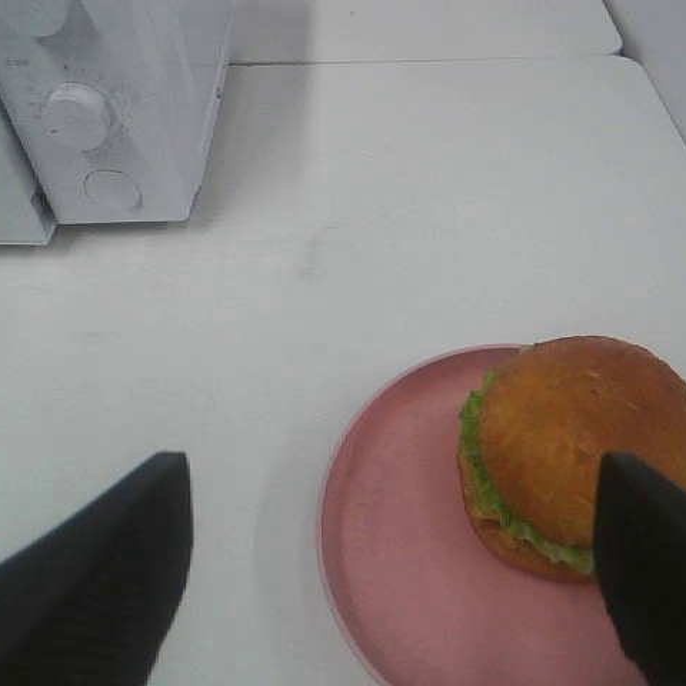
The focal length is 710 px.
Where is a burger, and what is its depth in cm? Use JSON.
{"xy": [582, 436], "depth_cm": 29.4}
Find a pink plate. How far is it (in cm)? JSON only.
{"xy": [396, 543], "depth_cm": 36.4}
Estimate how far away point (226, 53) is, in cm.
66.5
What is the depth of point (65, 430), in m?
0.42
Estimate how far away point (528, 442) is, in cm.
30.3
